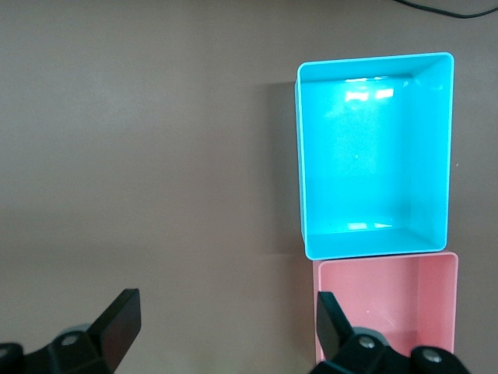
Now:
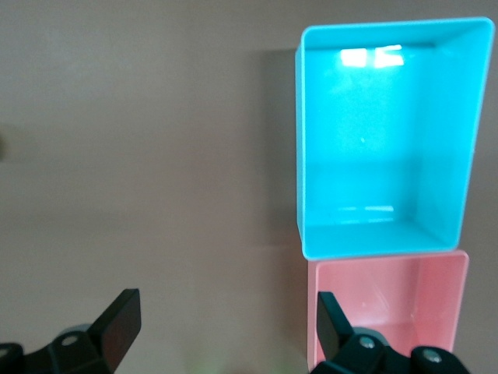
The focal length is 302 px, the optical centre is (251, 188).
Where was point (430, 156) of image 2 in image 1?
[417, 168]
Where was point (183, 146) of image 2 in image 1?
[201, 164]
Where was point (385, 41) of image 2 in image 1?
[369, 73]
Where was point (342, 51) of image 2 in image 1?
[334, 83]
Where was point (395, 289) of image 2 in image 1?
[397, 295]
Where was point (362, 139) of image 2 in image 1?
[356, 156]
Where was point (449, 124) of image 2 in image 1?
[429, 139]
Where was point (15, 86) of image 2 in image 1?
[65, 117]
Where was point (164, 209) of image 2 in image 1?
[184, 220]
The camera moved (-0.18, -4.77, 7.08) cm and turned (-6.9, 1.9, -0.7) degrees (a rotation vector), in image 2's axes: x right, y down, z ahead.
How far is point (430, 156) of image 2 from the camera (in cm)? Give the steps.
In image 1: (417, 168)
Lens distortion: small
Without the rotation = (417, 168) rotated by (6.9, -1.9, 0.7) degrees = (407, 134)
Disparity in x = 407 - 430 = -23 px
Pixels from centre = 407 - 251 = 156 px
Depth = (focal length × move right - pixels from centre × move ahead) / disparity = (302 × (-0.18) - 156 × 7.08) / (-23) = (-54.36 - 1104.48) / (-23) = -1158.84 / (-23) = 50.4 cm
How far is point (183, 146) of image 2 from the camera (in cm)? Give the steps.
In image 1: (201, 164)
Lens distortion: small
Without the rotation = (201, 164) rotated by (6.9, -1.9, 0.7) degrees = (190, 126)
Disparity in y = 126 - 146 = -20 px
Pixels from centre = 126 - 188 = -62 px
Depth = (focal length × move down - pixels from centre × move ahead) / disparity = (302 × (-4.77) - (-62) × 7.08) / (-20) = (-1440.54 - (-438.96)) / (-20) = -1001.58 / (-20) = 50.1 cm
